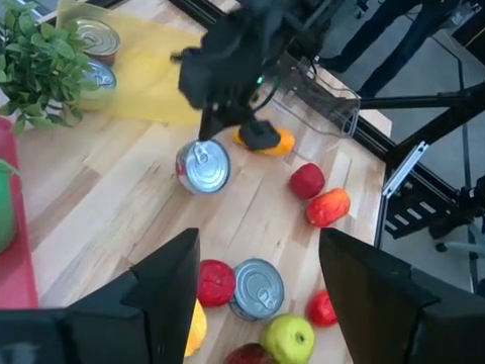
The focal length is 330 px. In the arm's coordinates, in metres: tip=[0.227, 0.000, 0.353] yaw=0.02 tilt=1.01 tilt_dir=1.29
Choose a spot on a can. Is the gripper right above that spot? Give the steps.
Can: pixel (258, 298)
Where the gripper would land: (111, 358)
Offset right in the image ≈ 0.185 m
Offset up in the image ≈ 0.083 m
Image right, in the arm's axes = (cos(yaw), sin(yaw)) = (cos(0.02), sin(0.02)) = (1.000, 0.020)
Image up, in the arm's axes = (-sin(yaw), cos(yaw)) = (-0.020, 1.000)
Move = offset right · image right + offset up · image up = 0.185 · (1.000, 0.020) + 0.083 · (-0.020, 1.000) = (0.183, 0.087) m
Target = tip + move = (0.227, 0.000) + (0.183, 0.087) = (0.410, 0.087) m
Length of the move = √(0.183² + 0.087²) = 0.203 m
Lined up (within 0.02 m)? 0.203 ≥ 0.02, so no
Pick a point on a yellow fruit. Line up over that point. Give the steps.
Yellow fruit: pixel (202, 328)
Where the gripper would land: (111, 358)
Offset right in the image ≈ 0.098 m
Offset up in the image ≈ 0.035 m
Image right, in the arm's axes = (cos(yaw), sin(yaw)) = (cos(0.02), sin(0.02)) = (1.000, 0.020)
Image up, in the arm's axes = (-sin(yaw), cos(yaw)) = (-0.020, 1.000)
Move = offset right · image right + offset up · image up = 0.098 · (1.000, 0.020) + 0.035 · (-0.020, 1.000) = (0.097, 0.037) m
Target = tip + move = (0.227, 0.000) + (0.097, 0.037) = (0.324, 0.037) m
Length of the move = √(0.097² + 0.037²) = 0.104 m
Lined up to begin with (within 0.02 m)? 0.104 ≥ 0.02, so no
